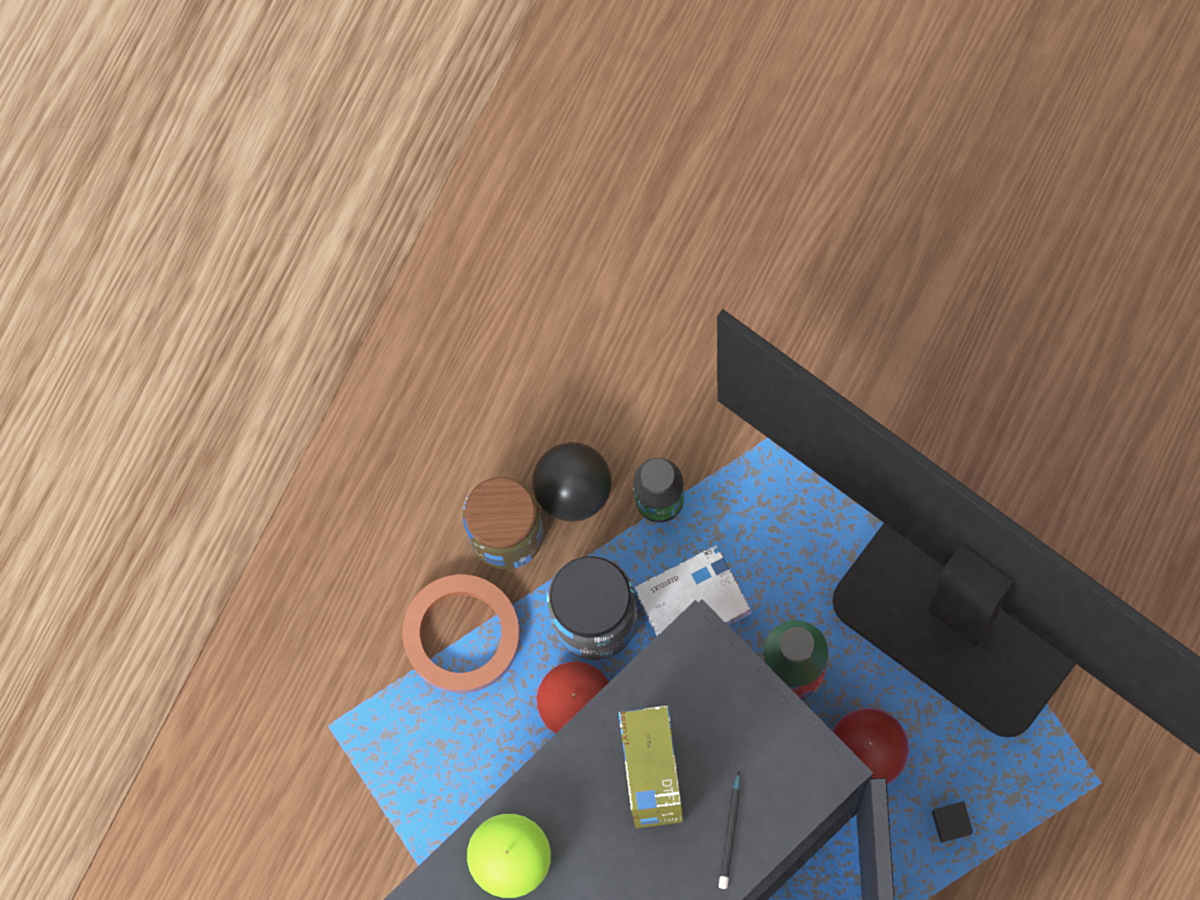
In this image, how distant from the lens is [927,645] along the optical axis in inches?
146.13

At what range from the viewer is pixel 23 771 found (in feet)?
14.426

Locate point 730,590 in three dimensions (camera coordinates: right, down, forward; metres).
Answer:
(0.120, 0.130, 3.707)

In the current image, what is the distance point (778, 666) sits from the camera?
357.6cm

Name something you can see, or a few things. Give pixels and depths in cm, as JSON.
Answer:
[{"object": "bottle", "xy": [797, 656], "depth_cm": 353.7}, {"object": "jar", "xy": [503, 523], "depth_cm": 363.1}]

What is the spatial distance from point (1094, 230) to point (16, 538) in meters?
1.325

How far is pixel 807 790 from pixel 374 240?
1.320 metres

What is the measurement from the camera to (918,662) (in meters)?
3.709

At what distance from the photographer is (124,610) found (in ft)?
14.522

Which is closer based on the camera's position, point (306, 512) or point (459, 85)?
point (306, 512)

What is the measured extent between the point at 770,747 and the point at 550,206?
681 millimetres

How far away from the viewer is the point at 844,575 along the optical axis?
3.728 meters

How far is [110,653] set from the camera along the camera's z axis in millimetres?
4418

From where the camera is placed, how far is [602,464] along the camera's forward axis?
3706 millimetres

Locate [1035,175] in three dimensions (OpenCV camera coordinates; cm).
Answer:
(41.2, -25.9, 380.1)

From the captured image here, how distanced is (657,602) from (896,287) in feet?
1.242

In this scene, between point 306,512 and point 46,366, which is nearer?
point 306,512

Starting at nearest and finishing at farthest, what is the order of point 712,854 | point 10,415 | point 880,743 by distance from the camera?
point 712,854
point 880,743
point 10,415
